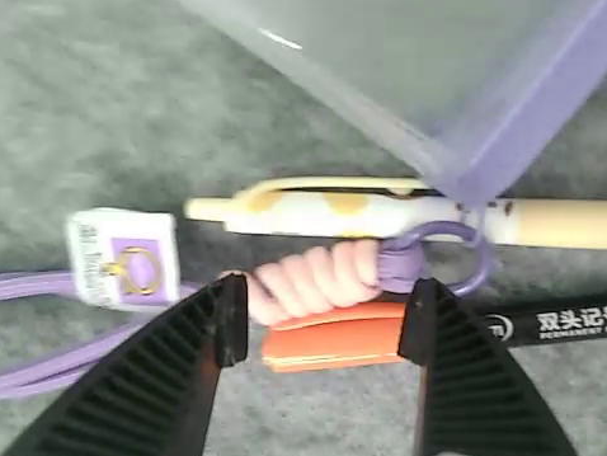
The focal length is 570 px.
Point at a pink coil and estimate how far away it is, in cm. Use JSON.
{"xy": [314, 277], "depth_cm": 15.4}
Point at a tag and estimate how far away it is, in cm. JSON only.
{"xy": [123, 259], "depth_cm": 16.6}
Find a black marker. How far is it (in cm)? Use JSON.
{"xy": [601, 319], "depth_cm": 14.3}
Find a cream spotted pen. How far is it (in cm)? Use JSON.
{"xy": [588, 225], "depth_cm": 13.7}
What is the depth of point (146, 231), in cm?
16.1
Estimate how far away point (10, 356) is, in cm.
20.2
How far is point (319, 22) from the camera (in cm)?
14.0
